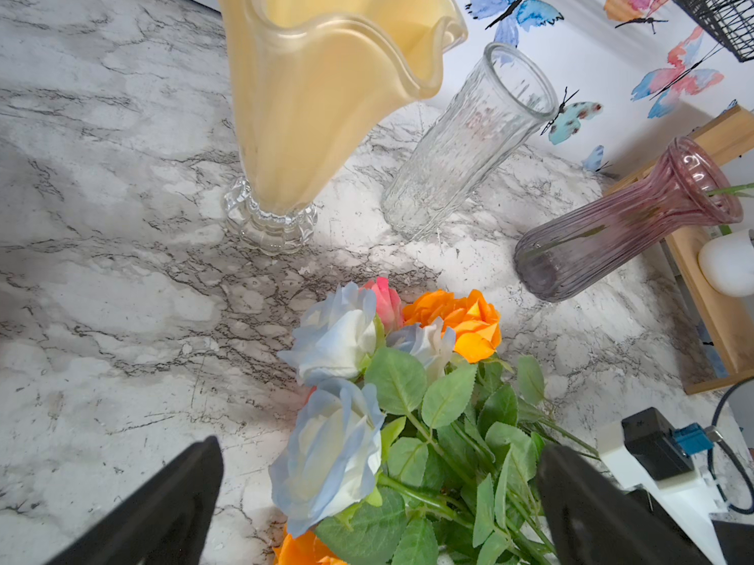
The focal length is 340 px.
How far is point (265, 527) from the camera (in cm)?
24.7
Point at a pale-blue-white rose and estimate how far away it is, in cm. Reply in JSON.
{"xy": [425, 342], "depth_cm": 23.9}
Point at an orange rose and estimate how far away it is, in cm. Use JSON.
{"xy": [469, 315], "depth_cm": 29.4}
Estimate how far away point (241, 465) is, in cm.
25.4
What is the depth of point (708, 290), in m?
0.551
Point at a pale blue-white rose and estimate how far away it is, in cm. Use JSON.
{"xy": [324, 471], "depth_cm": 16.8}
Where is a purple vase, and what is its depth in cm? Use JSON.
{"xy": [573, 249], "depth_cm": 40.6}
